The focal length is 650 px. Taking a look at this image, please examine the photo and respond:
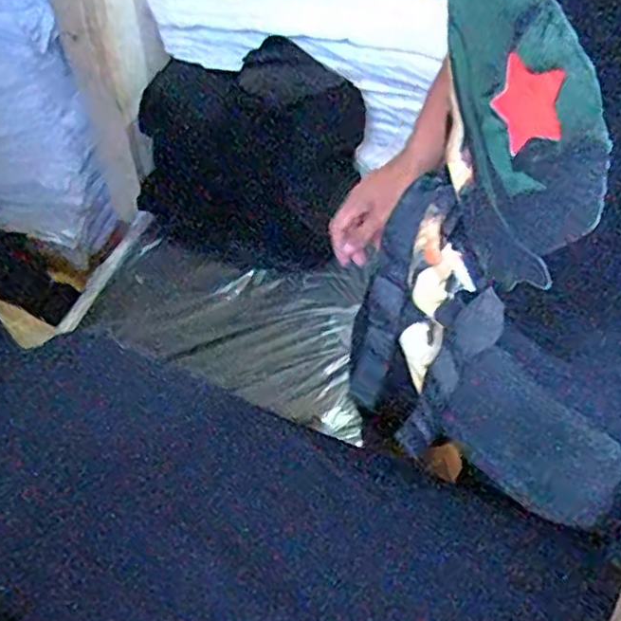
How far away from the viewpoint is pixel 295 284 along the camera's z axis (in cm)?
148.1

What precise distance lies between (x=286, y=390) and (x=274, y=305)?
8.26 inches

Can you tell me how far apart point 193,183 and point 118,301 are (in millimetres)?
327

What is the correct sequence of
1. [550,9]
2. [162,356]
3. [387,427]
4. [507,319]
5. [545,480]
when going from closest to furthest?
[550,9], [507,319], [545,480], [387,427], [162,356]

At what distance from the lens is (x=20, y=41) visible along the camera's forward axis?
1469mm

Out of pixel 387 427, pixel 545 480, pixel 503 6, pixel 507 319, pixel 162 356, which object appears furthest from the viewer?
pixel 162 356

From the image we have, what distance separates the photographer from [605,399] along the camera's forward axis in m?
0.391

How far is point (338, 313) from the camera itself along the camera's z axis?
145.4 centimetres

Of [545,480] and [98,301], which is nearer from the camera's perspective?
[545,480]

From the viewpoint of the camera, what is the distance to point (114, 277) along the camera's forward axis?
156.1cm

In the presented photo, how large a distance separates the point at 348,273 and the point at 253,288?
0.219 metres

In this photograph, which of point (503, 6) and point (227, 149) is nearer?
point (503, 6)

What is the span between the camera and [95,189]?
71.72 inches

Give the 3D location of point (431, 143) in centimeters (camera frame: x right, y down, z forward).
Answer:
(12.0, -16.5, 64.4)

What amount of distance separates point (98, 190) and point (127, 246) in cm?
30.3

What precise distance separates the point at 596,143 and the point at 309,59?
1.272 metres

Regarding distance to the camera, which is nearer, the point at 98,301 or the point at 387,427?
the point at 387,427

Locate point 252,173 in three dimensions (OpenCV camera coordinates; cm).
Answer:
(-13.4, -31.6, 150.3)

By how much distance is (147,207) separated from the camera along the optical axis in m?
1.536

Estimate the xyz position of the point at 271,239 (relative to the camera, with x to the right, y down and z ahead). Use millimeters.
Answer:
(-91, -166, 1516)

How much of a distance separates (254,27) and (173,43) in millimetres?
200

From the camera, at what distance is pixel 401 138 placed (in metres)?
1.452

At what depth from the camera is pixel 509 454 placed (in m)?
0.519
